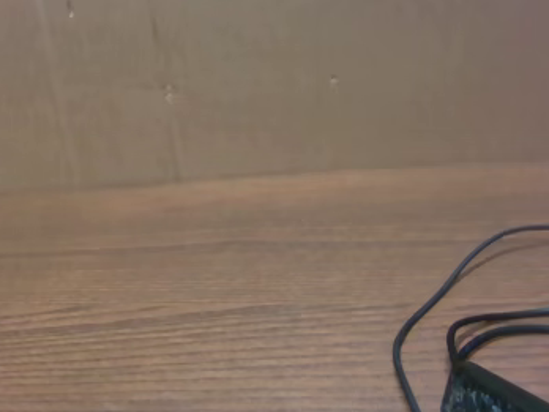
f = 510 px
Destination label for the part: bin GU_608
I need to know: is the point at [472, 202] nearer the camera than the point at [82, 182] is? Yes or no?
yes
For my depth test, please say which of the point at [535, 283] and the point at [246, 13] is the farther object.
the point at [246, 13]
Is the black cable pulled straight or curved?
The black cable is curved.
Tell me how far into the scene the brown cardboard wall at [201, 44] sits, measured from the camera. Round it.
about 58 cm
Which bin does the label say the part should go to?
Bin GU_608
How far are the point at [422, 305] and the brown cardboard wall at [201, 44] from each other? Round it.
about 37 cm
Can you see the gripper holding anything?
No, I can't see the gripper holding anything.
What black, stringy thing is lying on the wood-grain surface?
Cable
